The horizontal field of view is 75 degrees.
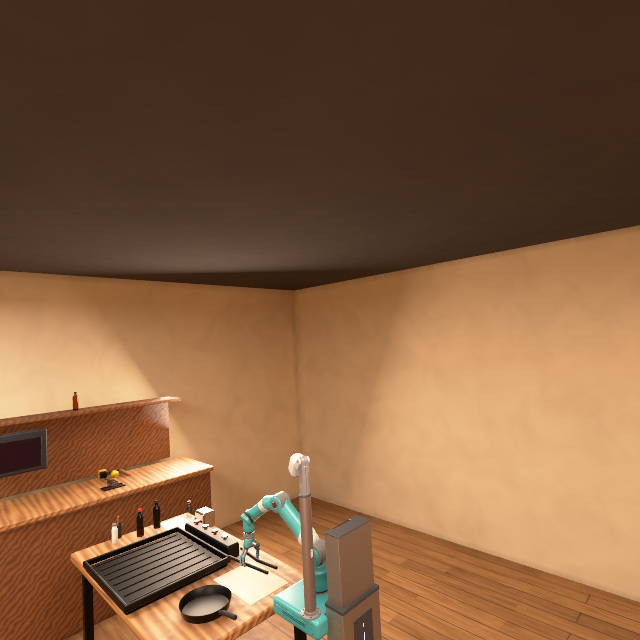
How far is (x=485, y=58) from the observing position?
3.678ft

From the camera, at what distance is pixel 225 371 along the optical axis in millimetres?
4927

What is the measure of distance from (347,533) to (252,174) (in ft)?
5.294

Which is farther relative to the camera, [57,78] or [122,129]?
[122,129]

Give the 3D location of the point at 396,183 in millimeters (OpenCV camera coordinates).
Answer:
(368, -656, 1992)

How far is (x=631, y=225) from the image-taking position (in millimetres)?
3081

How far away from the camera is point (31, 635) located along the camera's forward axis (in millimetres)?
2876

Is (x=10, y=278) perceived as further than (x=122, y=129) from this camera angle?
Yes

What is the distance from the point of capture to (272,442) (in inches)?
210.23

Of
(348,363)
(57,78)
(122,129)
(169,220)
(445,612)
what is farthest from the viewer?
(348,363)

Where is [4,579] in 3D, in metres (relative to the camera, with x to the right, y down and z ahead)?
(-2.129, 1.751, 2.796)

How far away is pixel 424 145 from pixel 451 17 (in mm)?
650

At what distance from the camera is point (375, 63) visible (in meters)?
1.117

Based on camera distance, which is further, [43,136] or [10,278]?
[10,278]

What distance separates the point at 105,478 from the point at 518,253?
4182 millimetres

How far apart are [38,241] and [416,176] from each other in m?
2.376

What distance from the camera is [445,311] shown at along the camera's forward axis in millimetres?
4187

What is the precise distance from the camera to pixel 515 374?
371.0cm

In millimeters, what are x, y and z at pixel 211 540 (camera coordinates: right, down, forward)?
(-703, 1429, 2684)

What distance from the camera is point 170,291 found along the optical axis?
4.516 m

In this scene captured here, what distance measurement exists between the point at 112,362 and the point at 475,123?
380.5cm

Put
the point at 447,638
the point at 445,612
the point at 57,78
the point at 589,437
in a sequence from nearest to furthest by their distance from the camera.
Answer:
the point at 57,78 < the point at 447,638 < the point at 445,612 < the point at 589,437

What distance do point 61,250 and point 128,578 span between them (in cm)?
216.4
